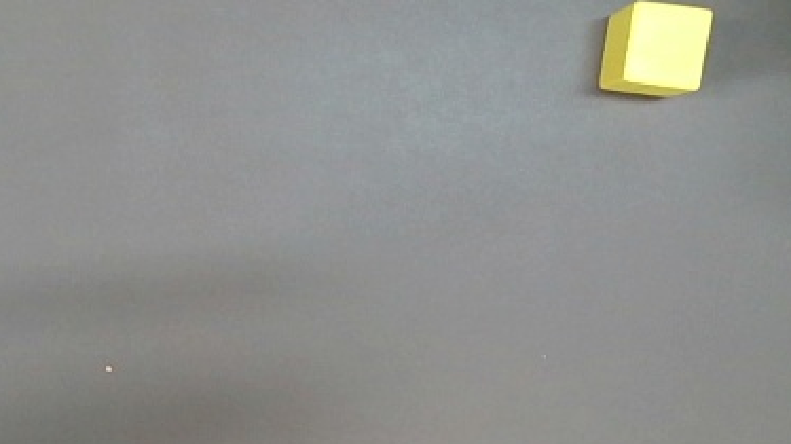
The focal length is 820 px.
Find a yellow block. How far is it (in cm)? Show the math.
Pixel: (656, 49)
Endpoints: (604, 42), (705, 57)
Apparent size = √((705 - 604)² + (57 - 42)²) = 102 px
True size ≈ 6.2 cm
Depth = focal length × true size / apparent size = 820 × 6.2 / 102 = 49.8 cm
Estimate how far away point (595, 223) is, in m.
0.573
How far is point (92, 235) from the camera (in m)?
0.578
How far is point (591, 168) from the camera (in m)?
0.566
